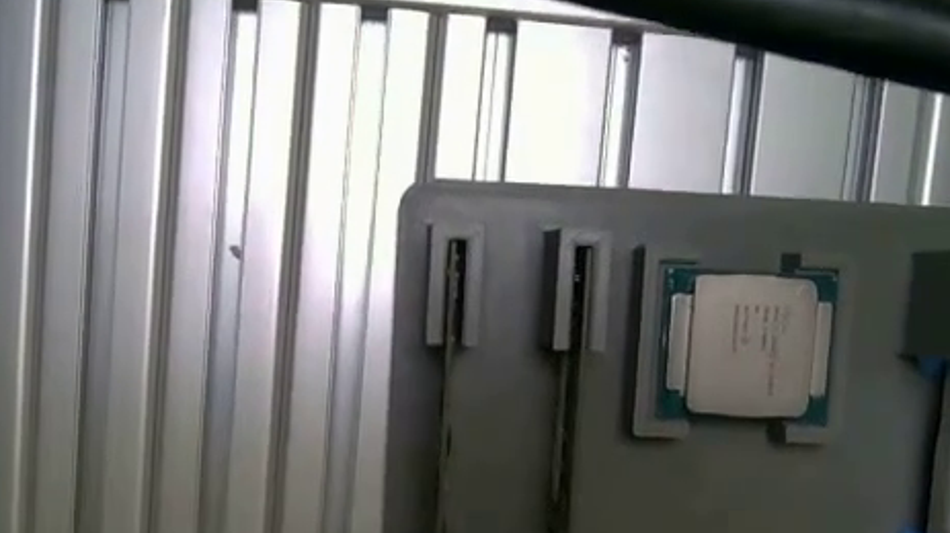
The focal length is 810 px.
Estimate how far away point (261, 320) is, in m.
0.257
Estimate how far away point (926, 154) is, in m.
0.257
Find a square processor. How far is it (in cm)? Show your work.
Pixel: (743, 337)
Endpoints: (661, 339), (832, 346)
Apparent span = sqrt((832 - 661)**2 + (346 - 339)**2) = 171 px
Actual span ~ 5.2 cm
Distance from the camera = focal length * actual span / apparent span = 810 * 5.2 / 171 = 24.6 cm
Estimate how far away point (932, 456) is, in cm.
25.6
